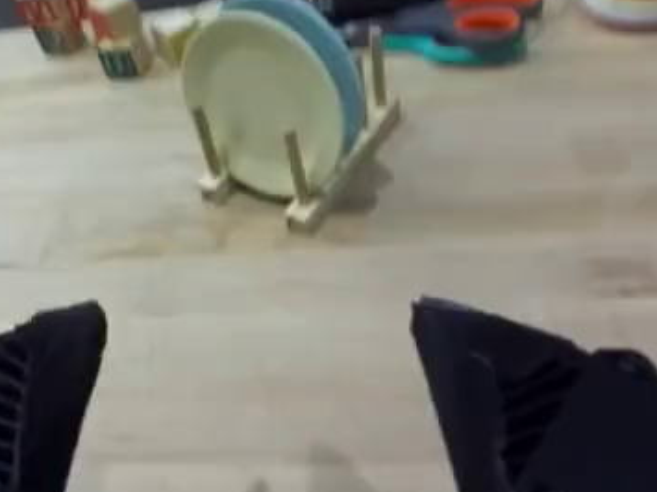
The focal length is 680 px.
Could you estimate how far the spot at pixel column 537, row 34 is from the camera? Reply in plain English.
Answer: The spot at pixel column 537, row 34 appears at a camera distance of 532 mm.
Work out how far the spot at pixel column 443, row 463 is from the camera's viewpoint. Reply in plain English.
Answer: Judging by eye, the spot at pixel column 443, row 463 is 309 mm from the camera.
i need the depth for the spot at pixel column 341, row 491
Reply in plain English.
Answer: Judging by eye, the spot at pixel column 341, row 491 is 304 mm from the camera.
